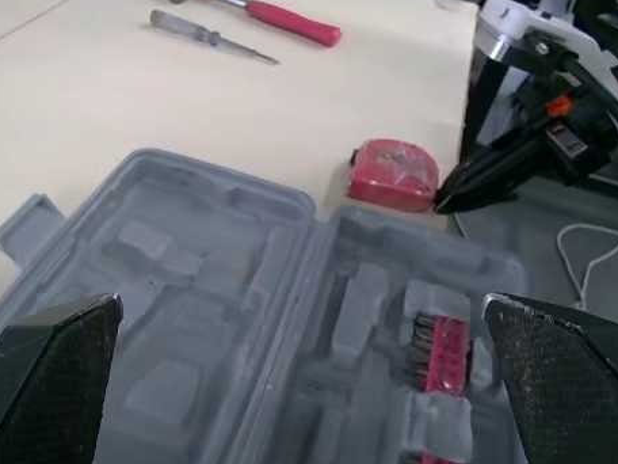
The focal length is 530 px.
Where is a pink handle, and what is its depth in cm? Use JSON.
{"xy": [321, 33], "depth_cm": 50.7}
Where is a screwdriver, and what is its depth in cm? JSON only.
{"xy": [161, 19], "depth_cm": 48.3}
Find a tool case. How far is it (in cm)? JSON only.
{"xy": [270, 335], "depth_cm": 24.8}
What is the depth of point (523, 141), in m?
0.31
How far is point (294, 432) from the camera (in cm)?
22.2
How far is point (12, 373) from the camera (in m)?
0.07
